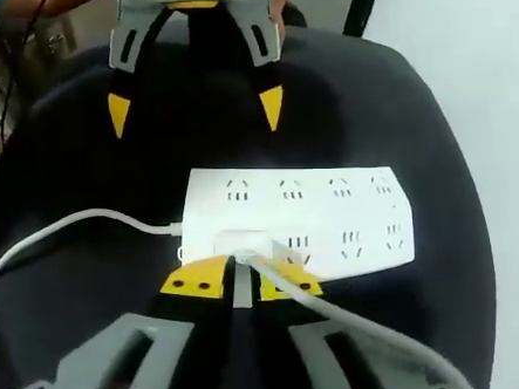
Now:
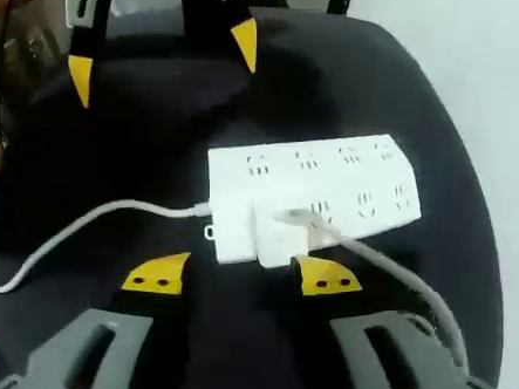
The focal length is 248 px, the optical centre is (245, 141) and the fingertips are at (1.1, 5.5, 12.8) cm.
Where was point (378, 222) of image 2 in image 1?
[364, 263]
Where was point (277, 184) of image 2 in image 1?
[254, 213]
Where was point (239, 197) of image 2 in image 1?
[212, 222]
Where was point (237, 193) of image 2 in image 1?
[210, 218]
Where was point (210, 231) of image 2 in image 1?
[181, 252]
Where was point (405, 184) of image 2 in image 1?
[401, 223]
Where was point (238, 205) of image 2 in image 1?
[209, 231]
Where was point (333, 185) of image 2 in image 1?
[317, 220]
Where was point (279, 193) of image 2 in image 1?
[255, 224]
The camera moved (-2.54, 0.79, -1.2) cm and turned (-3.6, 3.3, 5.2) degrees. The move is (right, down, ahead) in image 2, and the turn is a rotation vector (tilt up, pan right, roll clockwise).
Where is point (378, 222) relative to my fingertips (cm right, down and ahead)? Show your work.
In image 1: (364, 263)
Lens distortion: large, but it mostly cancels out here
Without the rotation = (364, 263) rotated by (3.6, -3.3, -5.2) degrees = (353, 231)
Shift in x = 353 - 378 = -25 px
Pixels from centre = 353 - 245 = 108 px
Depth = (focal length * move right - pixels from centre * move ahead) / shift = (248 * (-2.54) - 108 * (-1.2)) / (-25) = (-629.92 - (-129.6)) / (-25) = -500.32 / (-25) = 20.0 cm
Right of the camera: about 12.5 cm
Down from the camera: about 7.6 cm
Offset = (right, down, depth) - fingertips = (12.5, 7.6, 20.0) - (1.1, 5.5, 12.8) = (11.4, 2.1, 7.2) cm
Between the fingers? no
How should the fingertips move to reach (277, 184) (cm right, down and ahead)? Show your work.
In image 1: (254, 213)
Lens distortion: small
Without the rotation = (254, 213) rotated by (3.6, -3.3, -5.2) degrees = (245, 196)
Shift in x = 245 - 277 = -32 px
Pixels from centre = 245 - 245 = 0 px
Depth = (focal length * move right - pixels from centre * move ahead) / shift = (248 * (-2.54) - 0 * (-1.2)) / (-32) = (-629.92 - 0) / (-32) = -629.92 / (-32) = 19.7 cm
Right of the camera = (x - centre x) * depth / focal length = (277 - 245) * 19.7 / 248 = 2.5 cm
Down from the camera = (y - centre y) * depth / focal length = (184 - 141) * 19.7 / 248 = 3.4 cm
Offset = (right, down, depth) - fingertips = (2.5, 3.4, 19.7) - (1.1, 5.5, 12.8) = (1.4, -2.1, 6.9) cm
Between the fingers? no
